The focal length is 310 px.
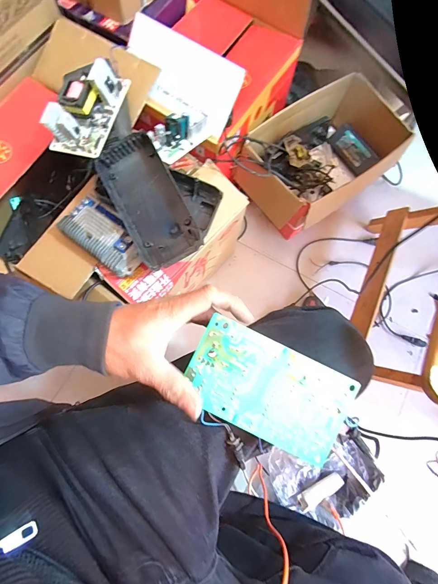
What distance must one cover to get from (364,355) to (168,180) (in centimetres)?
39.5

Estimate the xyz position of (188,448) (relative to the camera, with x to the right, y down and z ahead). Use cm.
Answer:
(-3.2, 16.6, 32.7)

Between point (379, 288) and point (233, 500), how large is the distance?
570mm

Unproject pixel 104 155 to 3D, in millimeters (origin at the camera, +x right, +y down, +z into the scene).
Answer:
(-193, -229, 522)

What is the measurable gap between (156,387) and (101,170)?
16.74 inches

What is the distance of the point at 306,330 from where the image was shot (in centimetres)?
36.7

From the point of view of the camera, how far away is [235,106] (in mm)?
666

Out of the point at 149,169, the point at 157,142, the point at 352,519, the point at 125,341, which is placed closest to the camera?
the point at 125,341

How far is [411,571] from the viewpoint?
68.5 centimetres

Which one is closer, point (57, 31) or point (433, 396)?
point (433, 396)

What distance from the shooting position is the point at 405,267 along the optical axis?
86.9cm

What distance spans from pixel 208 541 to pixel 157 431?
141 millimetres

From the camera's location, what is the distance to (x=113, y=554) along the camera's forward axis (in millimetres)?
296

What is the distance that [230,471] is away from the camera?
13.87 inches

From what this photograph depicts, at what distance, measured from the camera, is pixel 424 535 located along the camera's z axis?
2.304 ft

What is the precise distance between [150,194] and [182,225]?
0.249ft

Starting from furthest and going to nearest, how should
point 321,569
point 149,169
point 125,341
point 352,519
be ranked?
point 352,519 → point 149,169 → point 321,569 → point 125,341

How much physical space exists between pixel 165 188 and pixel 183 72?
0.315 metres

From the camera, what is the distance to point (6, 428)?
36.3 cm

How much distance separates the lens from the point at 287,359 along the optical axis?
11.94 inches

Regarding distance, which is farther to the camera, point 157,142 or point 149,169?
point 157,142

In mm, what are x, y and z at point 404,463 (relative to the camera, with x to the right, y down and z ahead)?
(447, 412, 744)

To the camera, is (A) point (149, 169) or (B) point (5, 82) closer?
(A) point (149, 169)
